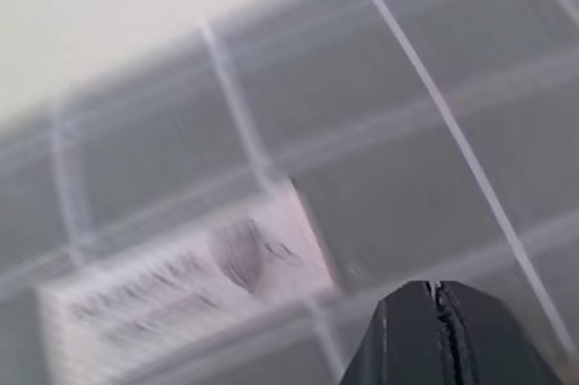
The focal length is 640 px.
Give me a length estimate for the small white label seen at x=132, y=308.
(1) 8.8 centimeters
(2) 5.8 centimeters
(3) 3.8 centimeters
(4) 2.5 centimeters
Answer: (2)
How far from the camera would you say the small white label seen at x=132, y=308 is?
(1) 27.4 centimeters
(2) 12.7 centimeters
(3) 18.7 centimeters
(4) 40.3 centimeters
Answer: (2)
